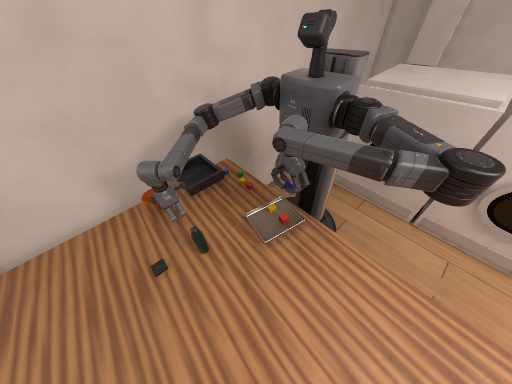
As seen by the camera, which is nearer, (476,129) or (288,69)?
(476,129)

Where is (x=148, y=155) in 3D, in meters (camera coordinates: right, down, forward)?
(-0.661, -0.225, 1.147)

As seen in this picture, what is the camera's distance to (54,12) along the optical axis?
0.679m

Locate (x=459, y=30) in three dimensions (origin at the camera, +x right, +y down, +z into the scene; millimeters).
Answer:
(2001, -1588, 1834)

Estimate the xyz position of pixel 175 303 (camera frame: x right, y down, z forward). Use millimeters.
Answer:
(-277, 384, 642)

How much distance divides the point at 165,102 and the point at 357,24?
81.48 inches

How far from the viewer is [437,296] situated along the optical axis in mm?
1305

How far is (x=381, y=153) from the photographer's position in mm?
450

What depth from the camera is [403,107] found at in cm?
134.7

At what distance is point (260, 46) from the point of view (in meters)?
1.281

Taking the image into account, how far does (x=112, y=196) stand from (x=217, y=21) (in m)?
1.176

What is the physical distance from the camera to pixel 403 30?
2.114m

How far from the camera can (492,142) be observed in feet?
3.659

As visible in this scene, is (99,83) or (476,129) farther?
(476,129)

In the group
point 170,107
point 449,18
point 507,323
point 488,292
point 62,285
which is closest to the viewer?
point 62,285

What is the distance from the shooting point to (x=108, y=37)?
31.35 inches

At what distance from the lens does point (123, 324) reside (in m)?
0.607

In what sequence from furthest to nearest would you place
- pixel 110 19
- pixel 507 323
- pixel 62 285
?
1. pixel 507 323
2. pixel 110 19
3. pixel 62 285

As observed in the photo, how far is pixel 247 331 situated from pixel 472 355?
620 mm

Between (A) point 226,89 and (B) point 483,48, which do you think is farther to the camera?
(B) point 483,48

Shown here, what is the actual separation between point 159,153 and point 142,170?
584 mm

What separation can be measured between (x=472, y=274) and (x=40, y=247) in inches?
111.38

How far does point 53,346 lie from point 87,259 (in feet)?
0.960
